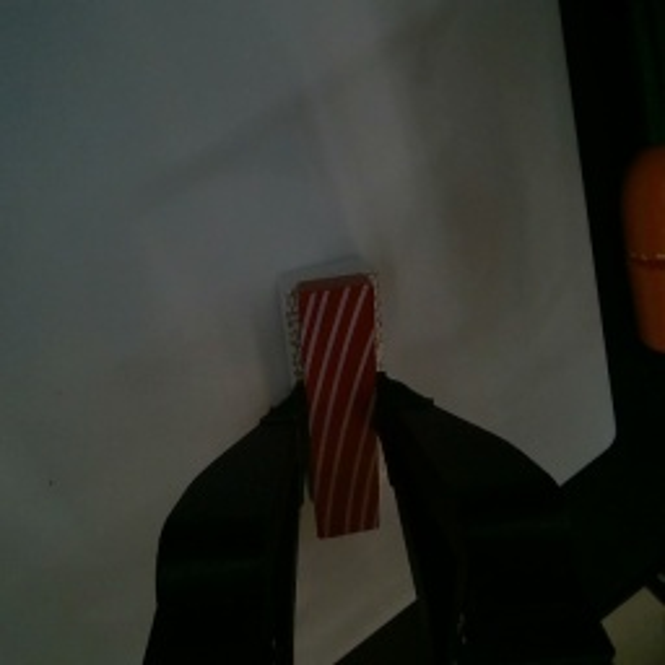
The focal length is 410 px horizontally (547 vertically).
Operator: camera to the white board located at <157, 209> distance pls
Robot: About 5.9 inches.
Operator: camera to the salmon located at <338, 390> distance pls
Robot: About 5.7 inches.
Operator: camera to the spot at pixel <603, 409> distance pls
Robot: About 9.1 inches.
